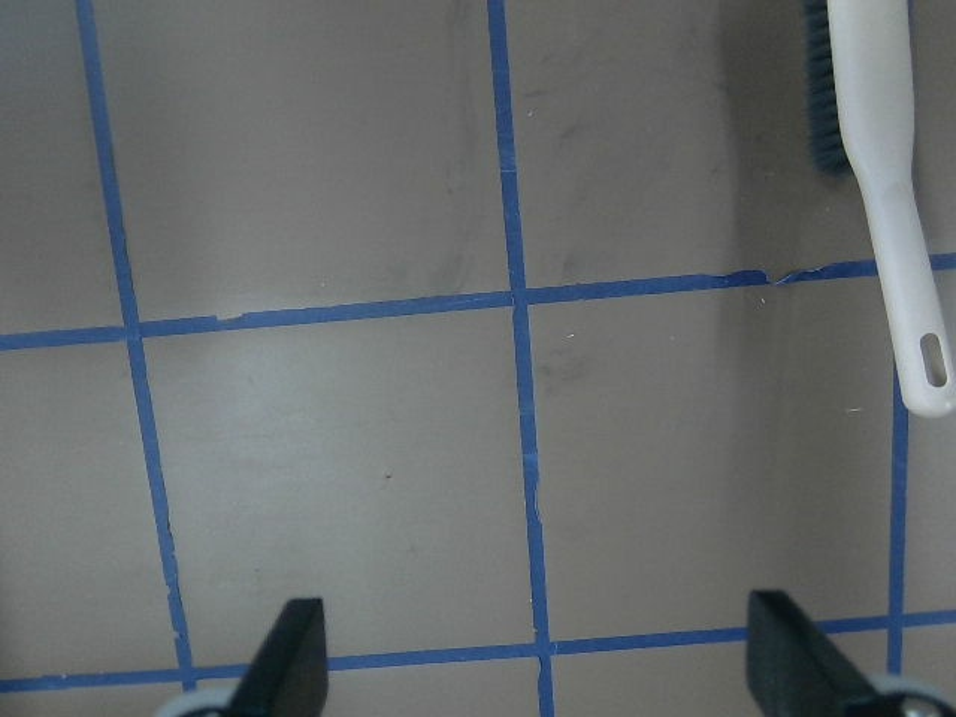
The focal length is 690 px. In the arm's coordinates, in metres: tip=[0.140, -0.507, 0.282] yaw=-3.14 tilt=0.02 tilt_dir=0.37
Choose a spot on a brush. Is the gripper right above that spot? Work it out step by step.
Brush: pixel (880, 151)
Where the gripper would land: (509, 405)
Offset right in the picture ~ 0.197 m
Offset up in the picture ~ 0.144 m
Picture right, in the arm's axes = (cos(yaw), sin(yaw)) = (cos(-3.14), sin(-3.14)) = (-1.000, -0.002)
Picture up, in the arm's axes = (-sin(yaw), cos(yaw)) = (0.002, -1.000)
Move = offset right * picture right + offset up * picture up = 0.197 * (-1.000, -0.002) + 0.144 * (0.002, -1.000) = (-0.197, -0.144) m
New position = tip + move = (0.140, -0.507) + (-0.197, -0.144) = (-0.057, -0.651) m
Length of the move = sqrt((-0.197)**2 + (-0.144)**2) = 0.244 m
Lined up (within 0.02 m)? 0.244 >= 0.02, so no
